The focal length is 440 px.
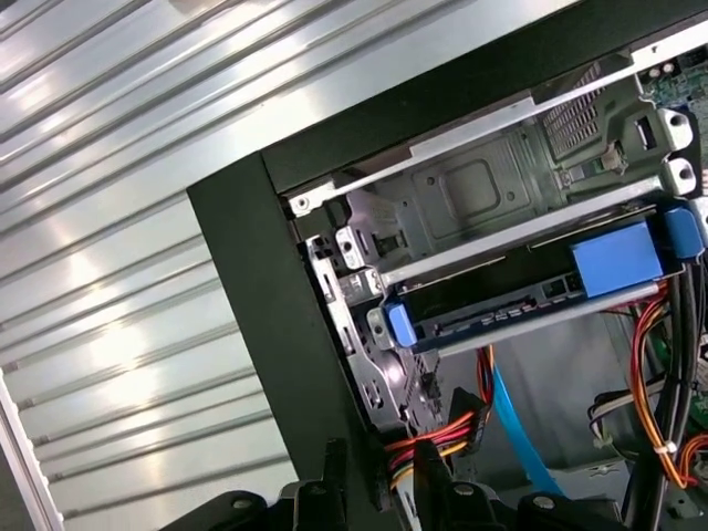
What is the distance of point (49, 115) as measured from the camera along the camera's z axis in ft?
1.265

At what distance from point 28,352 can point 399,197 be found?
0.392 m

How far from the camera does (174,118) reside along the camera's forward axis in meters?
0.363

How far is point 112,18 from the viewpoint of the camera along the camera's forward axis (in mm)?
362

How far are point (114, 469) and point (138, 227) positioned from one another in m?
0.233

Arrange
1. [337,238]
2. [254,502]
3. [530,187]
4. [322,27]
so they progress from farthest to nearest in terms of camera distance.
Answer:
[322,27], [530,187], [337,238], [254,502]

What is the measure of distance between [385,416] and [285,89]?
0.877 ft

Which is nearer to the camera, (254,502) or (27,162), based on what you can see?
(254,502)

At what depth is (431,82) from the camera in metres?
0.148

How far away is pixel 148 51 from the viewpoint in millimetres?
359

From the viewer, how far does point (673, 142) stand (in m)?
0.148

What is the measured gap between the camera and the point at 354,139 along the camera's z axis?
157 mm

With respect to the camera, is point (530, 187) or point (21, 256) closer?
point (530, 187)

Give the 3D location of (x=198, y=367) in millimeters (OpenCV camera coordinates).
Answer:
(-137, 86, 383)

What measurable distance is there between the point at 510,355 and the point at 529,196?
0.385 ft

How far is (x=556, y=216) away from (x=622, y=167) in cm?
5.4

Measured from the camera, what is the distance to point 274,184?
165mm

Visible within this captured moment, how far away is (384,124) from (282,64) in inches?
8.79

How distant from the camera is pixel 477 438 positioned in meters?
0.180

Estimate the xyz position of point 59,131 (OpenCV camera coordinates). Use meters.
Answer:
(-0.263, -0.124, 0.386)

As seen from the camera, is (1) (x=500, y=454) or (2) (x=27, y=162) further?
(2) (x=27, y=162)

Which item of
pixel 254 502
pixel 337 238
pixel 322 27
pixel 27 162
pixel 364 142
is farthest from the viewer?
pixel 27 162

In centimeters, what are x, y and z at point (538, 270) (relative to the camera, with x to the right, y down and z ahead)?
(7.1, 0.0, 16.8)
